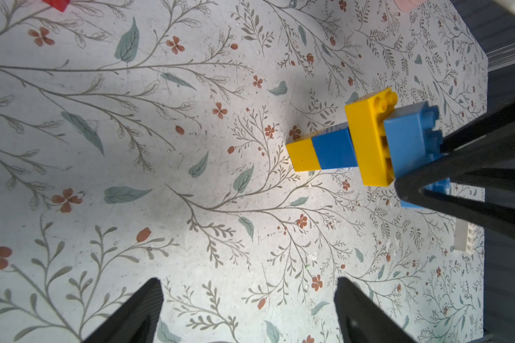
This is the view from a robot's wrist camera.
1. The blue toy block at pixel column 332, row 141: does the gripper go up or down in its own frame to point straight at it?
Up
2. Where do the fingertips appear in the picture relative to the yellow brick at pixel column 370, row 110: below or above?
Below
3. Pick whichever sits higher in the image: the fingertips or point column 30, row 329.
The fingertips
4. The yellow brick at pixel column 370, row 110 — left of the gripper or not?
No
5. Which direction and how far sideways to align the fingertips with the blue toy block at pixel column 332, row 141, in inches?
2.8 inches right
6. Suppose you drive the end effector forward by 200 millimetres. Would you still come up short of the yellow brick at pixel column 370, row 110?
No
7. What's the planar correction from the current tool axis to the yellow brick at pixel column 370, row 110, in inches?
3.0 inches right and 2.5 inches up
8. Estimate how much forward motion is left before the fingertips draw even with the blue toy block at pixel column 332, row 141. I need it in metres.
0.096 metres
